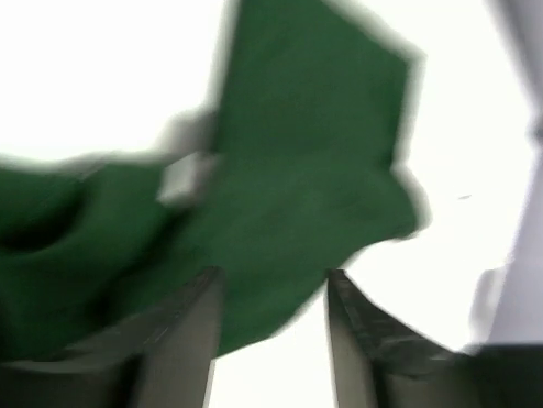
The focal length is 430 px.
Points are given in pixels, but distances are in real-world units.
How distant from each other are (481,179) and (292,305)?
0.420m

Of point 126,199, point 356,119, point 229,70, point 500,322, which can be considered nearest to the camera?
point 126,199

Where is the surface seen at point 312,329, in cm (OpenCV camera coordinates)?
(2.9, 8.9, 30.2)

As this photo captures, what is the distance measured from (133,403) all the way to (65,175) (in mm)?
87

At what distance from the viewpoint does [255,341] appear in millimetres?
225

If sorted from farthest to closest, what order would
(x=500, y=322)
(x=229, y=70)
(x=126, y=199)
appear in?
(x=500, y=322) > (x=229, y=70) > (x=126, y=199)

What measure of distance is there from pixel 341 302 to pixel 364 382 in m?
0.034

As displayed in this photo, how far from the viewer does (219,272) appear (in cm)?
15.2

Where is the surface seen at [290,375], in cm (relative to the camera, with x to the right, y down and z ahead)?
(1.3, 11.9, 29.2)

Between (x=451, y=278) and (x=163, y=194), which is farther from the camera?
(x=451, y=278)

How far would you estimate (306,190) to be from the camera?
223 mm

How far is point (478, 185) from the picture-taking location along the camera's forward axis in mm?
544

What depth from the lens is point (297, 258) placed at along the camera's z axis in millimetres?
230

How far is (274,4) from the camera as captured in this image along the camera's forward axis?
0.217m

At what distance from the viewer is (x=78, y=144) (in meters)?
0.161

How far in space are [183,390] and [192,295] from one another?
0.024 metres

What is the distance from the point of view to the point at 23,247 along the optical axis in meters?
0.128

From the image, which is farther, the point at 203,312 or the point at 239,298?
the point at 239,298

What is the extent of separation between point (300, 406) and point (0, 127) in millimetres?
265

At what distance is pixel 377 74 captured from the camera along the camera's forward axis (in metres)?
0.291

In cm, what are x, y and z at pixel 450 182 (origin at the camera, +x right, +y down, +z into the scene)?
(19.4, -2.4, 46.2)

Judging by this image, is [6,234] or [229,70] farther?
[229,70]

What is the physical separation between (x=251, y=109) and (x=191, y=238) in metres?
0.076
